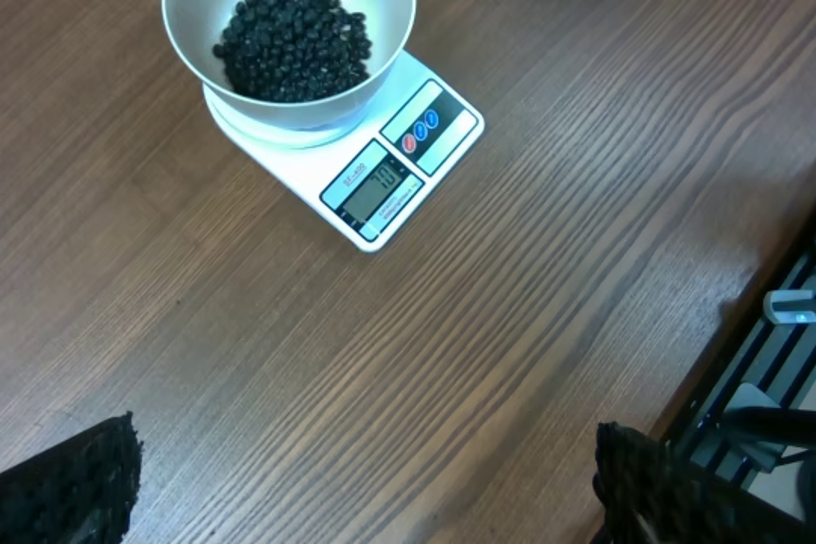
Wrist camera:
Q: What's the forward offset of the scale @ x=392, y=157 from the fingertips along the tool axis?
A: 31.7 cm.
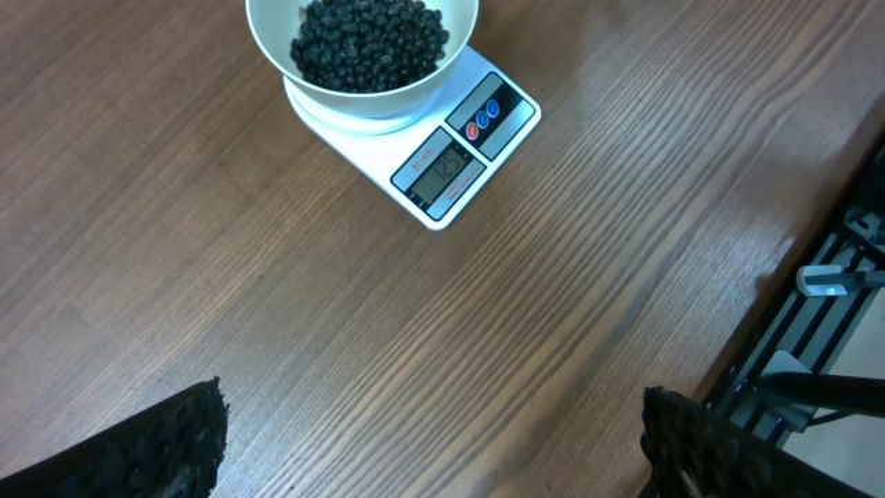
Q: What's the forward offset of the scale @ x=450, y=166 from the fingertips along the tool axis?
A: 30.8 cm.
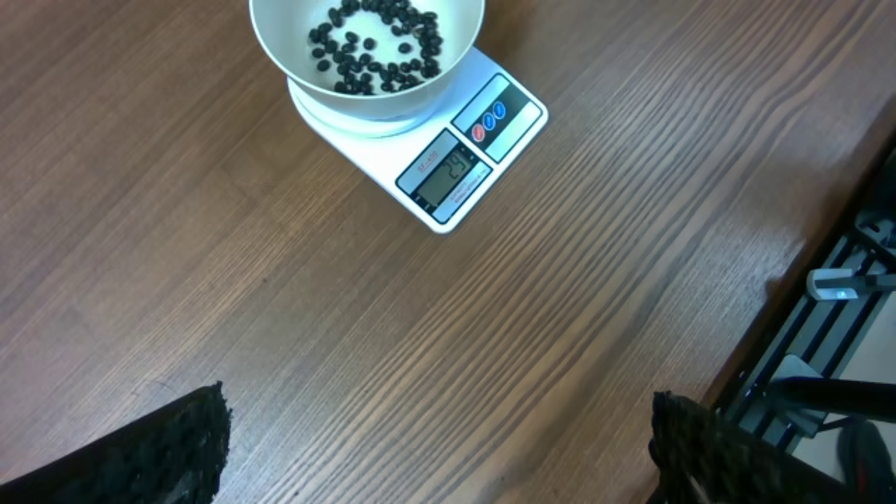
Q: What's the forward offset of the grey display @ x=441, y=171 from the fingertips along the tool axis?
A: 30.3 cm.
